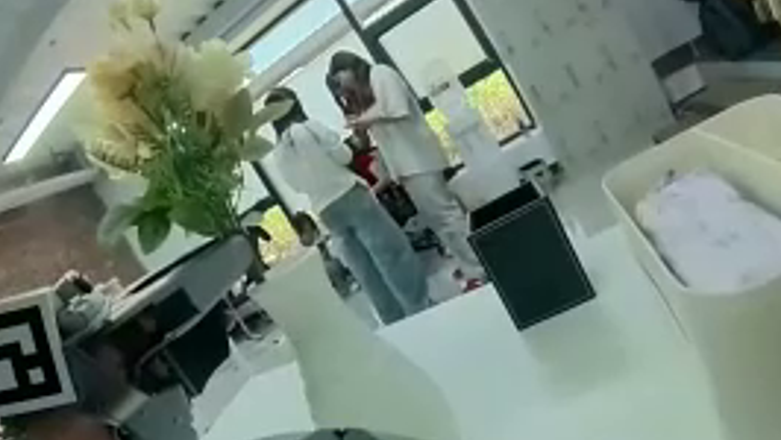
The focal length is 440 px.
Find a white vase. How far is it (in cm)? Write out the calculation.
Pixel: (344, 359)
Endpoints: (314, 415), (392, 343)
Apparent size = sqrt((392 - 314)^2 + (415 - 343)^2) = 106 px
Actual size: about 7.6 cm
Depth = focal length * actual size / apparent size = 440 * 7.6 / 106 = 31.5 cm
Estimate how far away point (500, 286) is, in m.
0.42
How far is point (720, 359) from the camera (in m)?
0.15
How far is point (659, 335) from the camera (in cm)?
29.7
